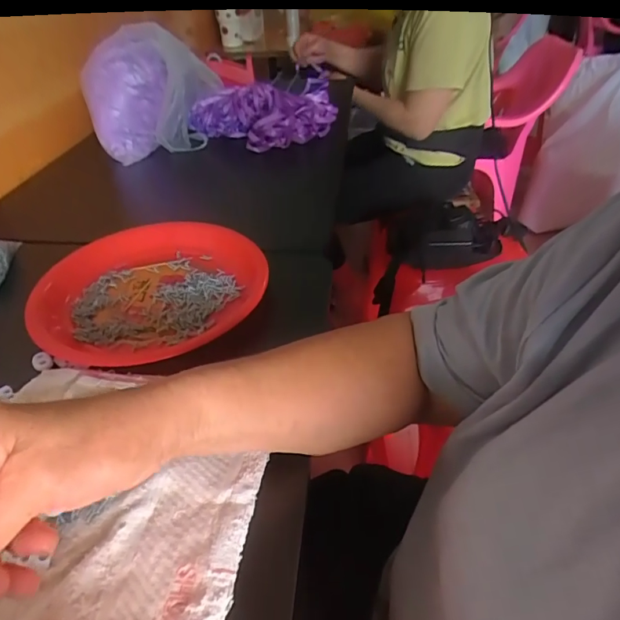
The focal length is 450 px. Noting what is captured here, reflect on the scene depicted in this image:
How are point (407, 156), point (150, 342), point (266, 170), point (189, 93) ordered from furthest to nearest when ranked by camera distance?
point (407, 156)
point (266, 170)
point (189, 93)
point (150, 342)

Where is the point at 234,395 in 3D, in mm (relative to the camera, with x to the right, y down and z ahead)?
(-44, 50, 267)

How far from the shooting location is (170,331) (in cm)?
43.0

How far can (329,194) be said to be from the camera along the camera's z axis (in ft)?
3.587

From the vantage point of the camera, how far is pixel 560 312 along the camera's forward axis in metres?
0.236

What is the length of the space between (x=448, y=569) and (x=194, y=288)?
1.108 feet

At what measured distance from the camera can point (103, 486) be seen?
212 millimetres

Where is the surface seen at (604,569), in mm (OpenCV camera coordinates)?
(117, 103, 180)

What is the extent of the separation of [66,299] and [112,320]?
0.045 m

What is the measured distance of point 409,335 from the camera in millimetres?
357

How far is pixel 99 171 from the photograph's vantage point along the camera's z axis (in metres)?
0.882

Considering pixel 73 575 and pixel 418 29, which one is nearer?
pixel 73 575

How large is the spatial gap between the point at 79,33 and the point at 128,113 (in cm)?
13.3

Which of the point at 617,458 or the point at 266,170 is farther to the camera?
the point at 266,170

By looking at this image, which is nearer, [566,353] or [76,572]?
[566,353]

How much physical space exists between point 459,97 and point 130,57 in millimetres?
790

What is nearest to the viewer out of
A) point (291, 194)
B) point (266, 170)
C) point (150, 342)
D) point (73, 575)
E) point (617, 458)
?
point (617, 458)

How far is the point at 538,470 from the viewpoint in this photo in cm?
22.9

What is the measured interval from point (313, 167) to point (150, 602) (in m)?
0.835

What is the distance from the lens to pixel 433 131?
1121 millimetres

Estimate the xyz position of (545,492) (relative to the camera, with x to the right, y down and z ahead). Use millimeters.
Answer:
(113, 88, 218)

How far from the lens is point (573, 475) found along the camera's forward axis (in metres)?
0.209

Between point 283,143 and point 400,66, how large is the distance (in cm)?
51.2
